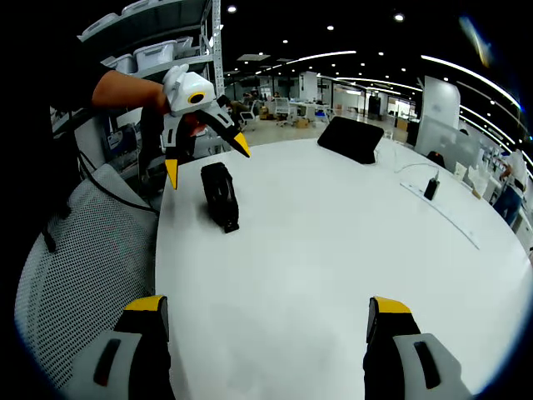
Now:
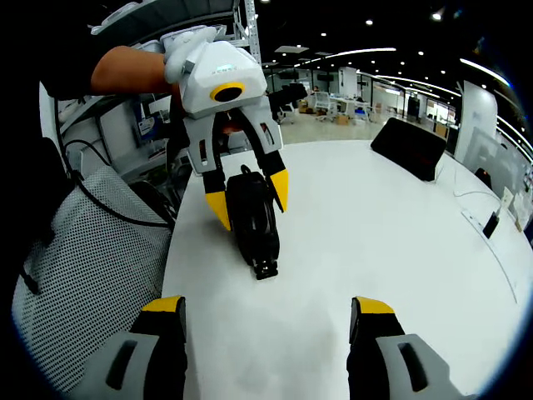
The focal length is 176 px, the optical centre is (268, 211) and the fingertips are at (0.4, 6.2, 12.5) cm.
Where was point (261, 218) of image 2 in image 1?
[225, 188]
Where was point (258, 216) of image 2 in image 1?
[222, 186]
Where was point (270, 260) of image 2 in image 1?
[235, 217]
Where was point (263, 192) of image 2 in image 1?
[225, 173]
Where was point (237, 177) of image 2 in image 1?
[209, 165]
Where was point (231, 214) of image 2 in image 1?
[205, 188]
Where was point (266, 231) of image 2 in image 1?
[227, 198]
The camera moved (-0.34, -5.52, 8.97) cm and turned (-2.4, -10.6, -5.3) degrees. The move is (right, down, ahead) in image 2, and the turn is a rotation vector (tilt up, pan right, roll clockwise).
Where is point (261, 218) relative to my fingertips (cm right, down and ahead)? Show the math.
In image 1: (225, 188)
Lens distortion: small
With the camera's turn undone = (225, 188) rotated by (2.4, 10.6, 5.3) degrees = (261, 179)
Parallax in y = 179 - 218 = -39 px
Pixels from centre = 179 - 211 = -32 px
Depth = (focal length * move down - pixels from centre * move ahead) / parallax = (176 * (-5.52) - (-32) * 8.97) / (-39) = (-971.52 - (-287.04)) / (-39) = -684.48 / (-39) = 17.6 cm
Right of the camera = (x - centre x) * depth / focal length = (261 - 268) * 17.6 / 176 = -0.7 cm
Down from the camera = (y - centre y) * depth / focal length = (218 - 211) * 17.6 / 176 = 0.7 cm
From the fingertips = (right, down, depth) - fingertips = (-0.7, 0.7, 17.6) - (0.4, 6.2, 12.5) = (-1.1, -5.5, 5.1) cm
Between the fingers? no
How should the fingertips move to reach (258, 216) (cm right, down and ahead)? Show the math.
In image 1: (222, 186)
Lens distortion: small
With the camera's turn undone = (222, 186) rotated by (2.4, 10.6, 5.3) degrees = (258, 177)
Parallax in y = 177 - 216 = -39 px
Pixels from centre = 177 - 211 = -34 px
Depth = (focal length * move down - pixels from centre * move ahead) / parallax = (176 * (-5.52) - (-34) * 8.97) / (-39) = (-971.52 - (-304.98)) / (-39) = -666.54 / (-39) = 17.1 cm
Right of the camera = (x - centre x) * depth / focal length = (258 - 268) * 17.1 / 176 = -1.0 cm
Down from the camera = (y - centre y) * depth / focal length = (216 - 211) * 17.1 / 176 = 0.5 cm
From the fingertips = (right, down, depth) - fingertips = (-1.0, 0.5, 17.1) - (0.4, 6.2, 12.5) = (-1.4, -5.7, 4.6) cm
Between the fingers? no
